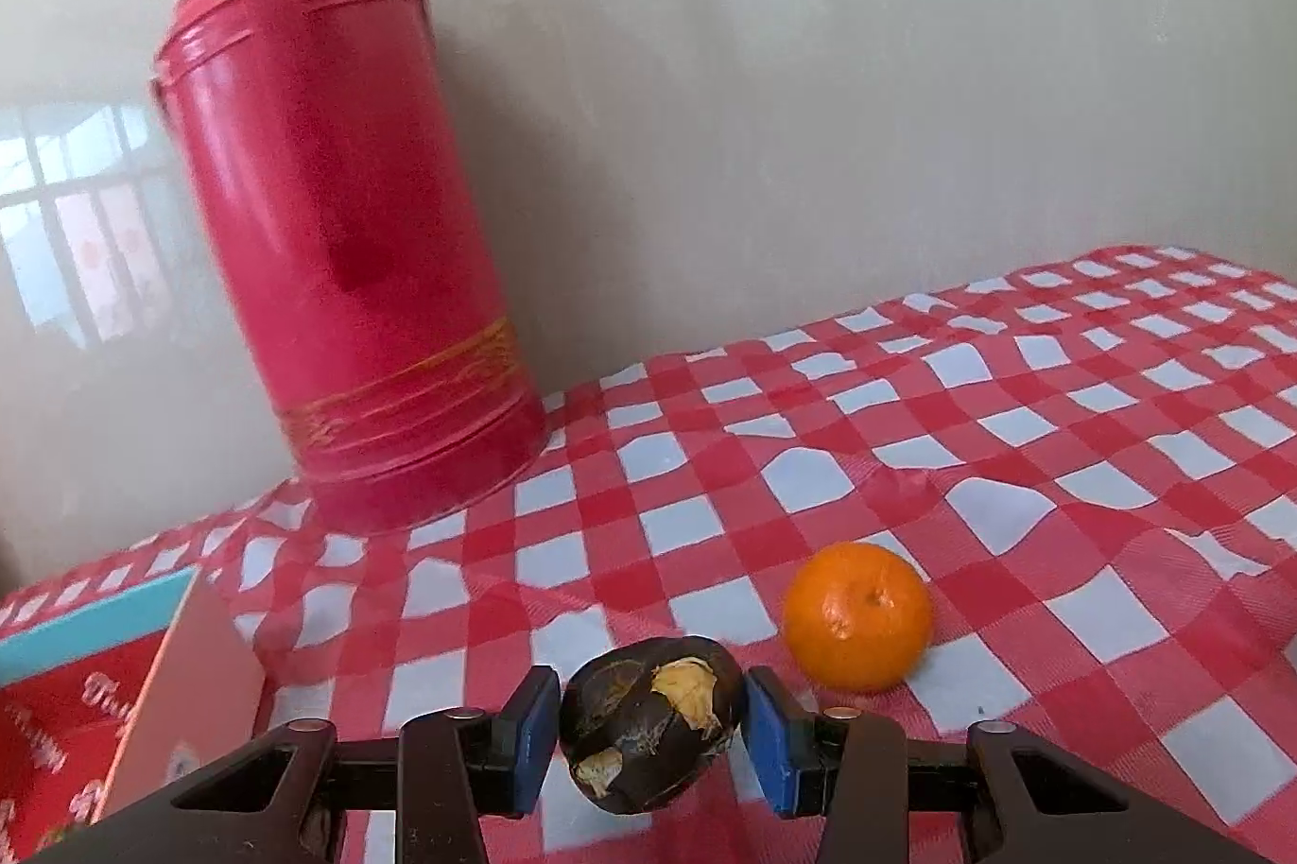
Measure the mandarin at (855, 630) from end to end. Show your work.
Real size ≈ 4.0 cm
Edges: (846, 691), (870, 543)
Apparent size = √((870 - 846)² + (691 - 543)²) = 150 px
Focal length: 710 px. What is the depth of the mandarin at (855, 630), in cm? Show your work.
Distance = focal length · real size / apparent size = 710 · 4.0 / 150 = 18.9 cm
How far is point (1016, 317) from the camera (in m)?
0.39
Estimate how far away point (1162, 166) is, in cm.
45.1
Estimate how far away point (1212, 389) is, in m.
0.27
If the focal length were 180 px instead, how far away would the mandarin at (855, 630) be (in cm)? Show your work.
Distance = focal length · real size / apparent size = 180 · 4.0 / 150 = 4.8 cm
